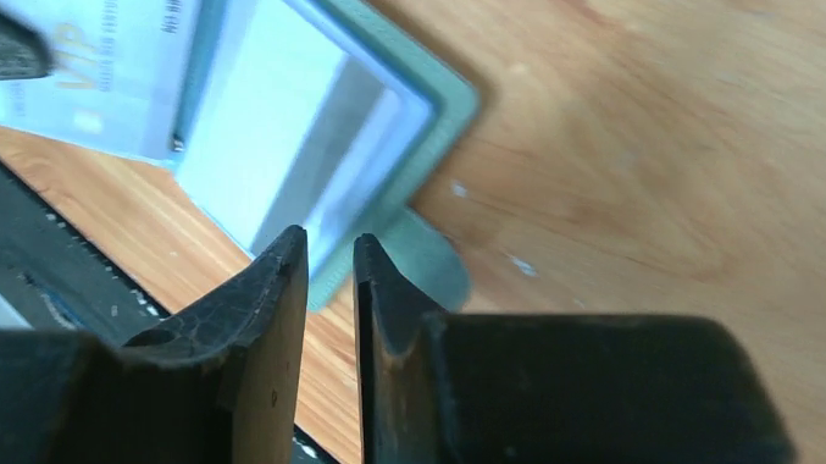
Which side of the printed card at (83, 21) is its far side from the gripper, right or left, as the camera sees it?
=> Left
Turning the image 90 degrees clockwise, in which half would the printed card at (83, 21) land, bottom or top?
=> Top
